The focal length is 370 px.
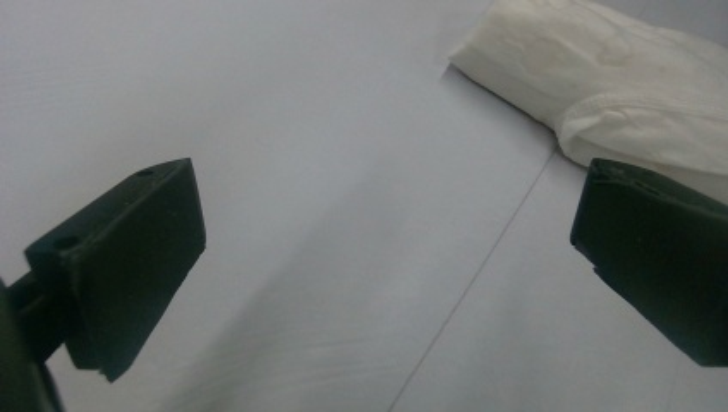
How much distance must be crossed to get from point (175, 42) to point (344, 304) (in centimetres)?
16.2

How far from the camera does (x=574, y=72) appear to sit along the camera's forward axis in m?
0.183

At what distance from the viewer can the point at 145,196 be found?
0.219ft

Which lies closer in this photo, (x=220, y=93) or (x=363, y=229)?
(x=363, y=229)

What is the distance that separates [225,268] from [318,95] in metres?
0.099

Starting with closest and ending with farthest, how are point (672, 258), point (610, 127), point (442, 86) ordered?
1. point (672, 258)
2. point (610, 127)
3. point (442, 86)

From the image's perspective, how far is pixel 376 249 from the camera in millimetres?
160

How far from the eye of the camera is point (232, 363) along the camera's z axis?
0.439 feet

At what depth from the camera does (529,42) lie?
0.189 meters

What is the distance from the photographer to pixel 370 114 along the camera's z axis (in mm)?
193

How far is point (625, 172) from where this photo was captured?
7.5cm

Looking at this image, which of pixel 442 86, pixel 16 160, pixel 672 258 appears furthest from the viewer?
pixel 442 86

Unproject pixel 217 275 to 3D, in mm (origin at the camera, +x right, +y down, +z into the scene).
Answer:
(-58, 27, 147)

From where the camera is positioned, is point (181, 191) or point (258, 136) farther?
point (258, 136)

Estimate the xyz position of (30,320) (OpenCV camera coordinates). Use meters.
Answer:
(-0.047, 0.016, 0.052)

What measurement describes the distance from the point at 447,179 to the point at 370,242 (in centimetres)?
5.3

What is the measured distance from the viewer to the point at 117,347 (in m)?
0.062

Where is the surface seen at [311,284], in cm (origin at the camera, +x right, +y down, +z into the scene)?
(-2.1, 3.1, 15.0)

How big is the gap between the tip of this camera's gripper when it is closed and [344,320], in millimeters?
63

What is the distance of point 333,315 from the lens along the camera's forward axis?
0.146 m

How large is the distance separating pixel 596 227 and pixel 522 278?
0.093 meters

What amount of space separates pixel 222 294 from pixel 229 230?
2.6 cm

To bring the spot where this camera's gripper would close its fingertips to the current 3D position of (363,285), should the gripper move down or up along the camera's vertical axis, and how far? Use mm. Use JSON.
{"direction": "down", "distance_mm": 37}

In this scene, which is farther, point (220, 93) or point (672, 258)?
point (220, 93)

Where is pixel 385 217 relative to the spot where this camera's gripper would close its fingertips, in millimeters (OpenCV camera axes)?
(5, 10, 59)

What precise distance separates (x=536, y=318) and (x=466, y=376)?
0.041 meters

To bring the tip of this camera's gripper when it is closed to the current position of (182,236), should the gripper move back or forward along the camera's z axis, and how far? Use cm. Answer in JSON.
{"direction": "back", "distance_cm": 3.0}
